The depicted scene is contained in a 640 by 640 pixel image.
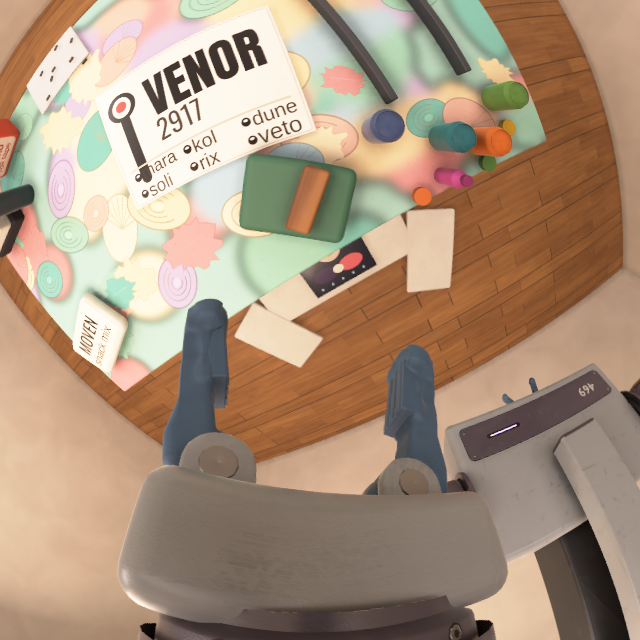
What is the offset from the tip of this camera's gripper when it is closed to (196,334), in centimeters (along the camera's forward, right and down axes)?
(-2.9, -4.0, -0.5)

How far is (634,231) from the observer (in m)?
1.18

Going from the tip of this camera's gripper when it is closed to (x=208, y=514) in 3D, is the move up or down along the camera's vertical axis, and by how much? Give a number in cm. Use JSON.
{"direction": "down", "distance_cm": 2.0}

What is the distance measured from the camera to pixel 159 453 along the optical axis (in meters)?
2.23

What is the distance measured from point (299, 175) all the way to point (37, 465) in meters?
2.41

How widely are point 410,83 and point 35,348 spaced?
2.81 meters

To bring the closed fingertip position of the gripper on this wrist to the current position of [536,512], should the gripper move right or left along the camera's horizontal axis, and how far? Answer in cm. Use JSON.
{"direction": "right", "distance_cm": 24.5}

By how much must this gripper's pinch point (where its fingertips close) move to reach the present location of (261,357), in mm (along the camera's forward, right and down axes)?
(1636, -361, 223)

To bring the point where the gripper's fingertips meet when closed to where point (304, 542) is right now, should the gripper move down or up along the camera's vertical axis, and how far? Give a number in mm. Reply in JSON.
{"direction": "down", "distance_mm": 25}

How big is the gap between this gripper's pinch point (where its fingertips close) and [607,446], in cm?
35.8

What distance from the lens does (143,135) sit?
0.47m

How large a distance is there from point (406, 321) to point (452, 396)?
28.59 inches

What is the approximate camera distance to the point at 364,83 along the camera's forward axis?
0.46m

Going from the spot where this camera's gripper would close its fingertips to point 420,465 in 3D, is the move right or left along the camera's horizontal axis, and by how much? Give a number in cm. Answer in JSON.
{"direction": "right", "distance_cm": 3.1}

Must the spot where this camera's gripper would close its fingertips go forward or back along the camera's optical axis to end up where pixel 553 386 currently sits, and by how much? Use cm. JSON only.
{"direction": "forward", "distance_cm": 20.2}

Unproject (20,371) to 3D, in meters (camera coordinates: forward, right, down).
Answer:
(1.308, -2.268, 0.390)

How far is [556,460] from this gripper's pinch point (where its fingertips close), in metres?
0.36

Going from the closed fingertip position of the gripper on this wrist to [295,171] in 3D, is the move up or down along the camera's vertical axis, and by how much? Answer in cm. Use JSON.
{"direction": "up", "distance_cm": 28.8}

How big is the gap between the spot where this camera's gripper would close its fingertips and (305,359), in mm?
1644

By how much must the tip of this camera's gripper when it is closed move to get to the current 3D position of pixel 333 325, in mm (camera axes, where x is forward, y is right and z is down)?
(1533, 80, 22)
